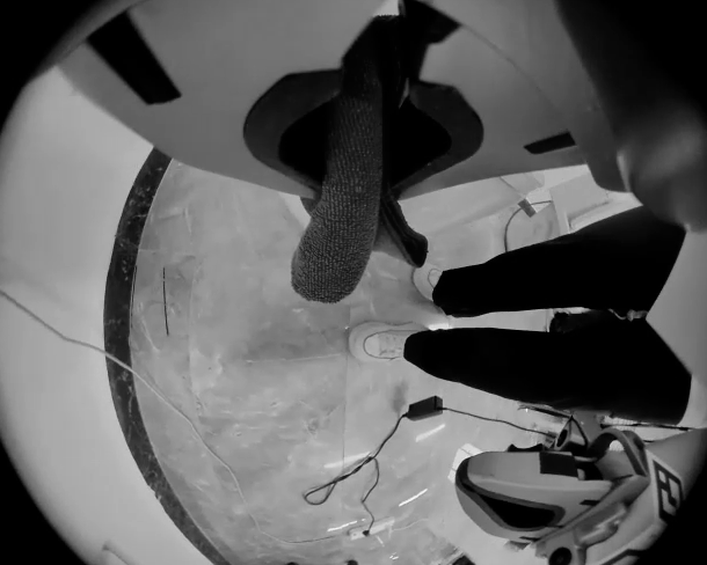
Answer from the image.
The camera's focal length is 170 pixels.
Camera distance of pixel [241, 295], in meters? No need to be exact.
0.38 metres.

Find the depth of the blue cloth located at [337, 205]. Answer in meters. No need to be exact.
0.07 metres.

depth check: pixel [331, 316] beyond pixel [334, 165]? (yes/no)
Yes.

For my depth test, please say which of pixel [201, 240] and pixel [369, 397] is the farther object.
Pixel [369, 397].

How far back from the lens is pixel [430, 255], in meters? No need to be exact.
0.58 metres.

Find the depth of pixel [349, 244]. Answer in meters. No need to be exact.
0.08 metres.

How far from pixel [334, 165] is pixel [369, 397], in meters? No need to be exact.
0.57 metres.

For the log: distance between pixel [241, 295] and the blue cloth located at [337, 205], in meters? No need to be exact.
0.41 metres.

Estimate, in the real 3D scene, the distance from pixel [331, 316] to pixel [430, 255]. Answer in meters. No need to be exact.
0.40 metres.

